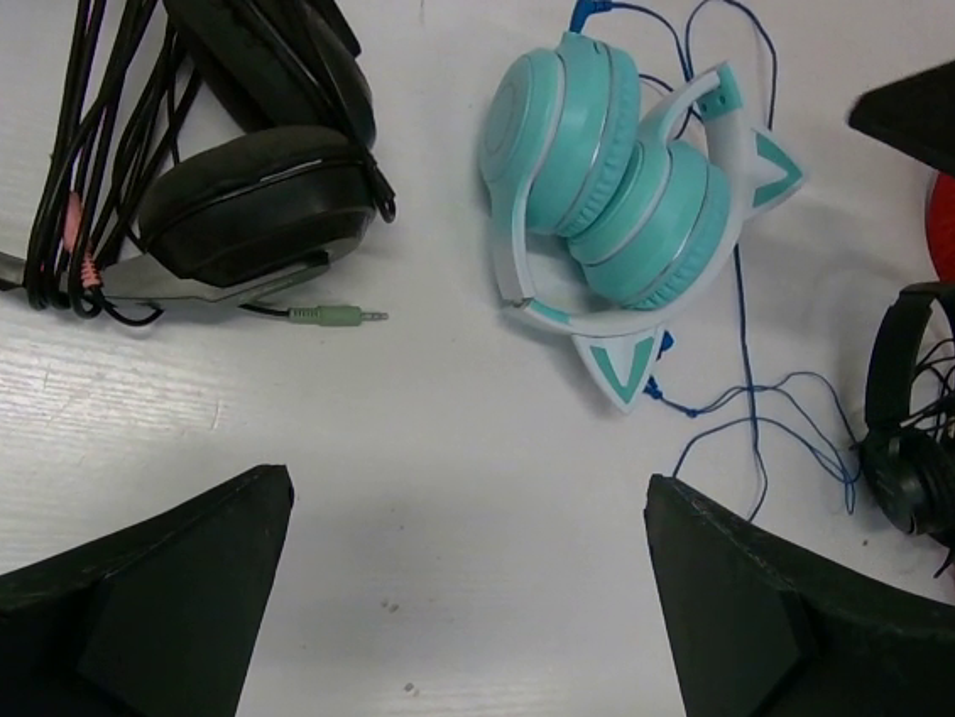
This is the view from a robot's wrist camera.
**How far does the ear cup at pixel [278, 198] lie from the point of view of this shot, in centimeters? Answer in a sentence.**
It's about 22.8 cm away.

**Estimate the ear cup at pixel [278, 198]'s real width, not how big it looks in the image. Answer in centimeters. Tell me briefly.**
The ear cup at pixel [278, 198]: about 4.5 cm.

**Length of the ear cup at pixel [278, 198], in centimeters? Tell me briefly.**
Estimated 8.0 cm.

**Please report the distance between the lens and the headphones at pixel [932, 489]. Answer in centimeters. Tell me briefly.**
Close to 39.6 cm.

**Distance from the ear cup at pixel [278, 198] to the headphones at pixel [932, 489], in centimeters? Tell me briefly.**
Somewhere around 39.7 cm.

